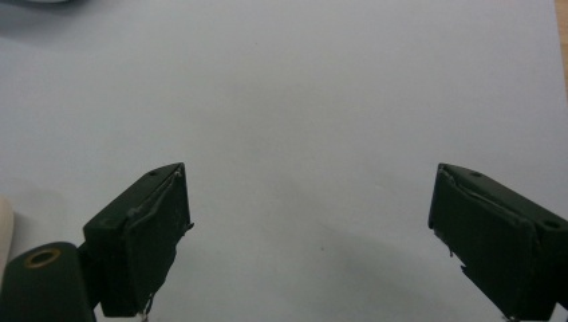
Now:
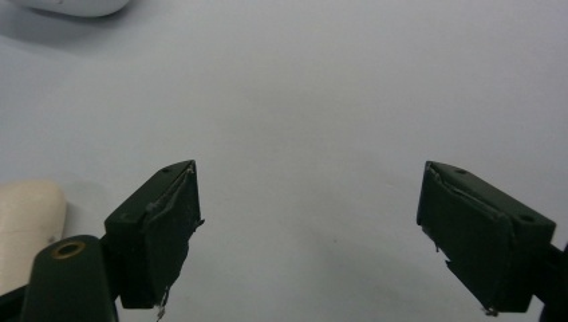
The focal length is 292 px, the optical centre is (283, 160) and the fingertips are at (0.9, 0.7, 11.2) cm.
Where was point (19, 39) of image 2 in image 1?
out of view
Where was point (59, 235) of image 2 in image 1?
[7, 249]
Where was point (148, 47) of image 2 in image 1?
[113, 38]
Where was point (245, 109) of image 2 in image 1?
[224, 107]
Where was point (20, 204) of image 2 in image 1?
out of view
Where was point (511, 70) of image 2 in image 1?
[502, 68]
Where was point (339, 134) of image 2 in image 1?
[328, 134]
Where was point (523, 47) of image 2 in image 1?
[512, 45]
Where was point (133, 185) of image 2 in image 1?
[97, 192]
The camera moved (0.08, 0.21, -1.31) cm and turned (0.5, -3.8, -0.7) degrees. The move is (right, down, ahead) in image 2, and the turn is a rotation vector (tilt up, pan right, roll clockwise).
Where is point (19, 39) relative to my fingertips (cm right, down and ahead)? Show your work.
Match in image 1: out of view, so can't triangulate
Depth ≈ 22.9 cm
Right of the camera ≈ -20.9 cm
Down from the camera ≈ -9.6 cm
Offset = (right, down, depth) - fingertips = (-20.9, -9.6, 22.9) - (0.9, 0.7, 11.2) = (-21.8, -10.3, 11.7) cm
Would the fingertips close on that exact spot? no
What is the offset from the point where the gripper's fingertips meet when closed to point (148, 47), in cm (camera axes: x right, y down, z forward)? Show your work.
Match in image 1: (113, 38)
Lens distortion: small
Without the rotation = (113, 38) rotated by (-0.5, 3.8, 0.7) degrees = (140, 43)
Parallax in x = 140 - 148 = -8 px, too small to triangulate
Depth ≈ 22.4 cm
Right of the camera = (x - centre x) * depth / focal length = (148 - 283) * 22.4 / 292 = -10.4 cm
Down from the camera = (y - centre y) * depth / focal length = (47 - 160) * 22.4 / 292 = -8.7 cm
Offset = (right, down, depth) - fingertips = (-10.4, -8.7, 22.4) - (0.9, 0.7, 11.2) = (-11.3, -9.4, 11.2) cm
Would the fingertips close on that exact spot? no
